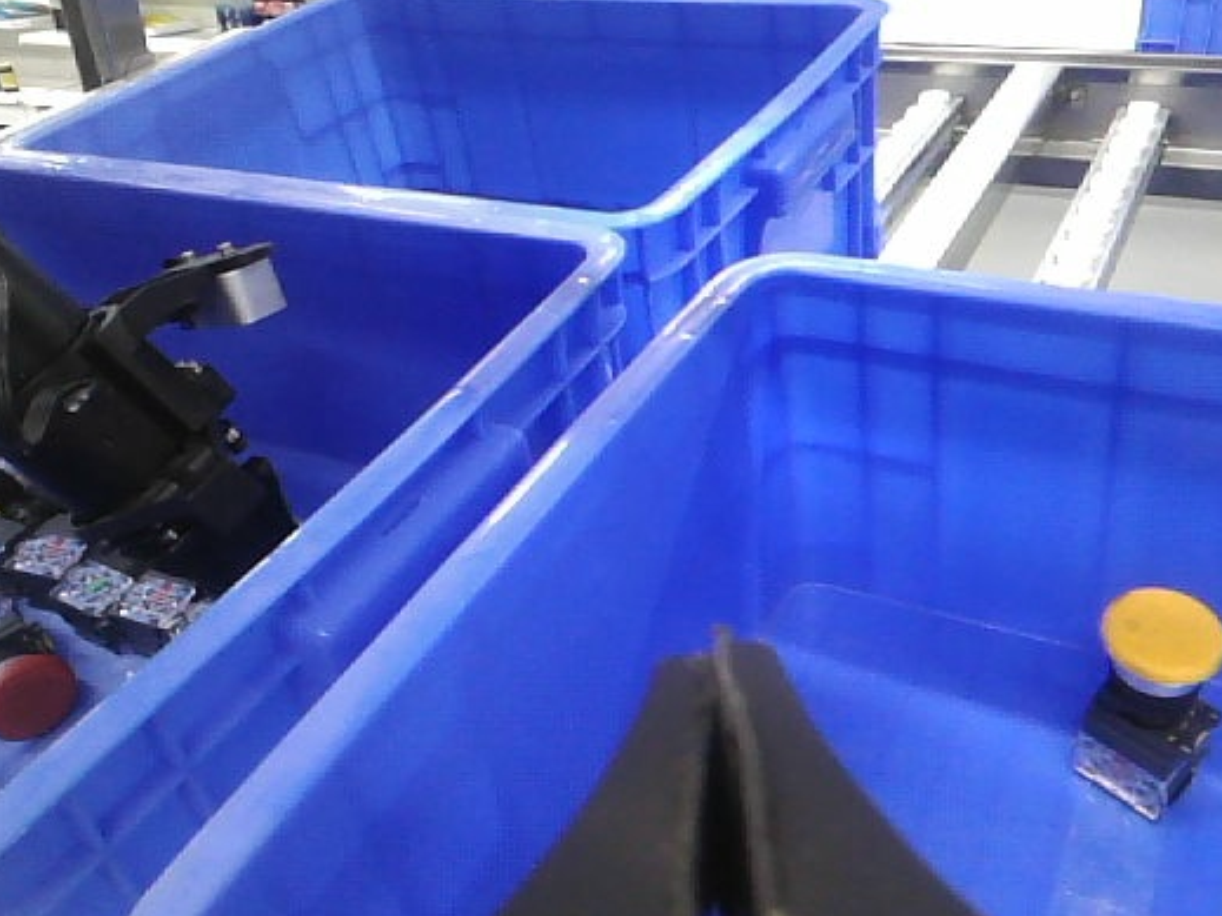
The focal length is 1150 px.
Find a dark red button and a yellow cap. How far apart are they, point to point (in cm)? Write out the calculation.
Dark red button: at (29, 693), depth ~ 46.3 cm
Yellow cap: at (1164, 634), depth ~ 35.4 cm
Offset in the image plane ~ 41.1 cm
Depth offset = 46.3 - 35.4 = 10.9 cm
Straight-line distance = sqrt(offset in the image plane**2 + depth offset**2) = sqrt(41.1**2 + 10.9**2) = 42.5 cm
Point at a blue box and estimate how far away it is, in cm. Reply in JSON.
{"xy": [893, 472], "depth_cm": 42.8}
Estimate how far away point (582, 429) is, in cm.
34.1
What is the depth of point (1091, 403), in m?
0.372
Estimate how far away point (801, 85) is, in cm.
52.4
